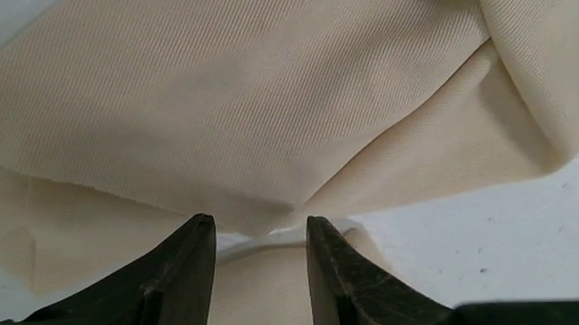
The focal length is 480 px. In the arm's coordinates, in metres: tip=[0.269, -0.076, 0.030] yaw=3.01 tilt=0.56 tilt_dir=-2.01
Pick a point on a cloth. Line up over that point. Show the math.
Cloth: pixel (329, 44)
Going straight down, the gripper lands at: (253, 207)
Error right in the image ~ 0.024 m
Error up in the image ~ 0.054 m
Image right, in the arm's axes = (cos(yaw), sin(yaw)) = (cos(3.01), sin(3.01)) = (-0.991, 0.131)
Image up, in the arm's axes = (-sin(yaw), cos(yaw)) = (-0.131, -0.991)
Move = error right * image right + error up * image up = 0.024 * (-0.991, 0.131) + 0.054 * (-0.131, -0.991) = (-0.031, -0.050) m
Goal = tip + move = (0.269, -0.076) + (-0.031, -0.050) = (0.238, -0.126) m
Distance to move = sqrt((-0.031)**2 + (-0.050)**2) = 0.059 m
Lined up before the move (within 0.02 m)? 0.059 >= 0.02, so no
